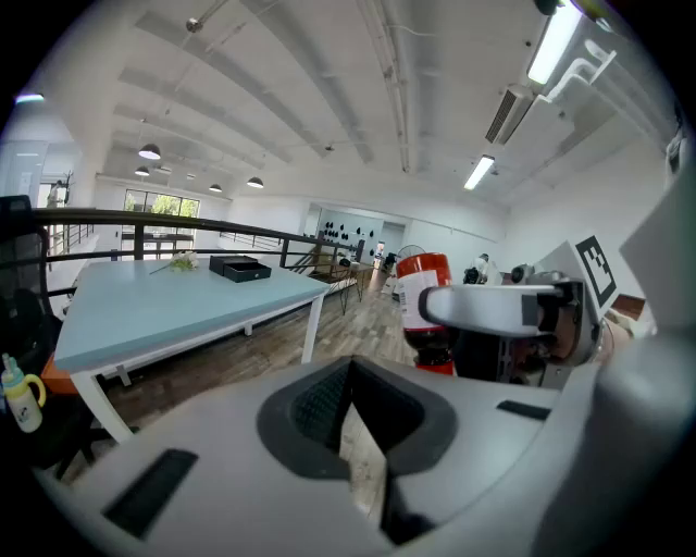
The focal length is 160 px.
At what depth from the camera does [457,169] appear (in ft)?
9.886

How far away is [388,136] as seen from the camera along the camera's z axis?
9.228 feet

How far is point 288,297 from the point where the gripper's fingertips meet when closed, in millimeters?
672

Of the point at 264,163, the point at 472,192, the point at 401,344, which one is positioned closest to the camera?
the point at 401,344

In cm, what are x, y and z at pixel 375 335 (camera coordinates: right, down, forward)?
(36.5, 78.7, 210.4)

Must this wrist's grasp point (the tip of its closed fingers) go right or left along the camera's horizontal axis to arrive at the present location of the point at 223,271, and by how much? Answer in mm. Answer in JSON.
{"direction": "left", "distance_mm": 645}

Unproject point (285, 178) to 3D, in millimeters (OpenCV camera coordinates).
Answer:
(-2228, -3480, 5075)

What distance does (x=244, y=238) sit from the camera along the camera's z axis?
5.651m

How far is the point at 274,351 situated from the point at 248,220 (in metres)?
6.030

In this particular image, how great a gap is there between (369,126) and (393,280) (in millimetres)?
3994

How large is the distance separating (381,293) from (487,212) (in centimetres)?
373.7

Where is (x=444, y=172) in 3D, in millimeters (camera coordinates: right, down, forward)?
(2432, -2664, 3390)

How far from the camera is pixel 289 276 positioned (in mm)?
1050

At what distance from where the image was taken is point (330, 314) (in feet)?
7.881

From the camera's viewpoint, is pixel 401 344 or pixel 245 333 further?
pixel 401 344

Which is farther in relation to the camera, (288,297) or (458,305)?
(288,297)

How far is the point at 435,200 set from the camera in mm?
3904

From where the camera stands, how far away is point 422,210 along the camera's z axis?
406.6 cm

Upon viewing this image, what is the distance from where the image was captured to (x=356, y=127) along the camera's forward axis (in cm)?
280.2

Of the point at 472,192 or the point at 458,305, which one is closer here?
the point at 458,305

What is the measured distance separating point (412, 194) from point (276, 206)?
4516 millimetres

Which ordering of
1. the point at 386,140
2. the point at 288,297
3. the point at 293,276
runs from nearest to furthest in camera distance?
the point at 288,297, the point at 293,276, the point at 386,140

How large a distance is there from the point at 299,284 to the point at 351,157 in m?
4.764

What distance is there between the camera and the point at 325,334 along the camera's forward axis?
6.067ft

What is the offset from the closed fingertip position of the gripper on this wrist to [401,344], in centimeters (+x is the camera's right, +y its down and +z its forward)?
(69.5, 83.5, 189.9)

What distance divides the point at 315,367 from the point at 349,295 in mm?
3532

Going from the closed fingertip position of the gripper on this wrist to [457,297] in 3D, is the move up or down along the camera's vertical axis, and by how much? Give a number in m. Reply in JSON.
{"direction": "up", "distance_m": 0.040}
